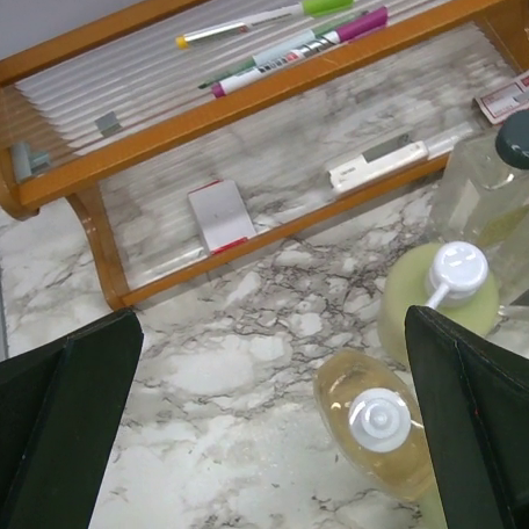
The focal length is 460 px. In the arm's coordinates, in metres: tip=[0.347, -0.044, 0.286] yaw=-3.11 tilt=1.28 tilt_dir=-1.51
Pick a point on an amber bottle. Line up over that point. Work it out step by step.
Amber bottle: at (383, 422)
Spot straight below the gripper: (308, 379)
Error right in the picture ≈ 0.039 m
Error up in the picture ≈ -0.028 m
Picture right, in the arm's axes = (cos(yaw), sin(yaw)) = (cos(-3.11), sin(-3.11)) = (-1.000, -0.032)
Picture up, in the arm's axes = (-sin(yaw), cos(yaw)) = (0.032, -1.000)
Move = error right · picture right + error up · picture up = 0.039 · (-1.000, -0.032) + (-0.028) · (0.032, -1.000) = (-0.040, 0.027) m
Target = tip + move = (0.347, -0.044) + (-0.040, 0.027) = (0.307, -0.017) m
Distance to move = √((-0.040)² + 0.027²) = 0.048 m
Lined up before the move (within 0.02 m)? 0.048 ≥ 0.02, so no
